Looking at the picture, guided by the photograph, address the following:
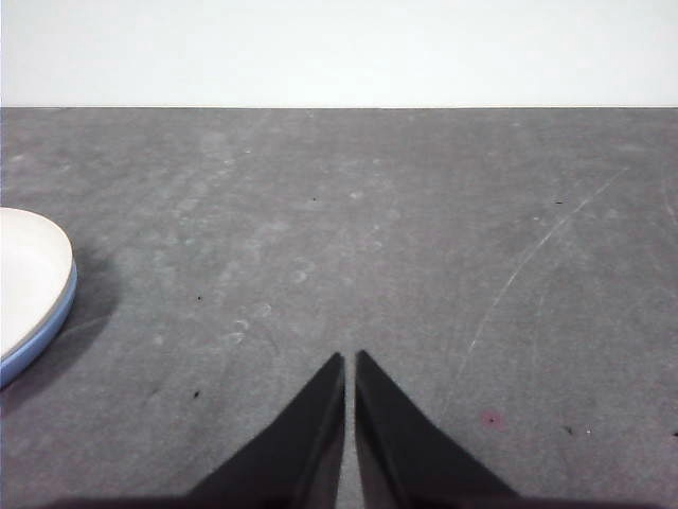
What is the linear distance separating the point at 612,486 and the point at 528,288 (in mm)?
144

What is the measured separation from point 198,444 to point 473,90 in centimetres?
59.4

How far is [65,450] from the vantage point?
9.31 inches

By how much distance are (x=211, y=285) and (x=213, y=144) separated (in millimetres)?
294

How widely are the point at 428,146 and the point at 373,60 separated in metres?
0.179

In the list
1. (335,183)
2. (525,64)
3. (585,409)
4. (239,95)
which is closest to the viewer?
(585,409)

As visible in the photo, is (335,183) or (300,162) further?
(300,162)

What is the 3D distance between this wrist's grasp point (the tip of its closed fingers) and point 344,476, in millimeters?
123

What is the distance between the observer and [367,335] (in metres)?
0.300

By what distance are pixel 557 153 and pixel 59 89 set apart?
0.703 meters

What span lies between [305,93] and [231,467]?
67.2cm

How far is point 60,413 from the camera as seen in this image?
25.5 cm

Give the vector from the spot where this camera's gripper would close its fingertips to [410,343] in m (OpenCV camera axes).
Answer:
(0.038, 0.026, 0.171)

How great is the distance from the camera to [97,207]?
1.495ft

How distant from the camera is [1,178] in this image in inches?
20.43

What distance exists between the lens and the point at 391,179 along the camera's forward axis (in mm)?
493

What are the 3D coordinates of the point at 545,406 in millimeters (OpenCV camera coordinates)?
(104, 81, 253)

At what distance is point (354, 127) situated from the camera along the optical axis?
0.628m

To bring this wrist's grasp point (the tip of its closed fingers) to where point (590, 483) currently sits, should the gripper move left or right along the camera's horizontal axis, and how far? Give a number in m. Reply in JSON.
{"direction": "right", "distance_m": 0.109}

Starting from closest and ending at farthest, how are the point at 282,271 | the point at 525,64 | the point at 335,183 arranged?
the point at 282,271 → the point at 335,183 → the point at 525,64

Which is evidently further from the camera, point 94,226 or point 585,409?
point 94,226

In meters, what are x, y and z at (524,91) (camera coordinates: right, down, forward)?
(0.246, -0.224, 0.665)

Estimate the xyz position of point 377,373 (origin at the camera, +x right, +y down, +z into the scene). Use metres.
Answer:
(0.007, 0.027, 0.108)

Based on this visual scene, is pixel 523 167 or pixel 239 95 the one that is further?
pixel 239 95

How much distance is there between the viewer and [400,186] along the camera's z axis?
1.576 ft

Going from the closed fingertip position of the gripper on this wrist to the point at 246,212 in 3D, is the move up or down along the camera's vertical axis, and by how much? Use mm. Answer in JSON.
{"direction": "up", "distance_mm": 67}

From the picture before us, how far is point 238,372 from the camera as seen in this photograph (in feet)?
0.908
